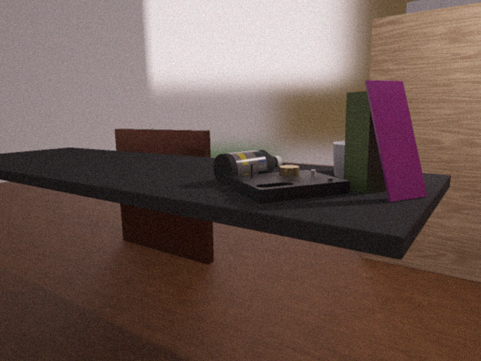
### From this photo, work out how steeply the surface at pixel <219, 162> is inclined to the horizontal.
approximately 90 degrees

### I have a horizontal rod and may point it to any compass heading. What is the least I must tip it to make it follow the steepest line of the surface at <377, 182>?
approximately 90 degrees

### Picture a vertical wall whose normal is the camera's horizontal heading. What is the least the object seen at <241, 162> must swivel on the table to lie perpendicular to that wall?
approximately 50 degrees

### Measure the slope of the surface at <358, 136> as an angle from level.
approximately 90 degrees

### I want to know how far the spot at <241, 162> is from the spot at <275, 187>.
approximately 16 centimetres

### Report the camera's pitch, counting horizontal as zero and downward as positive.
approximately 10 degrees

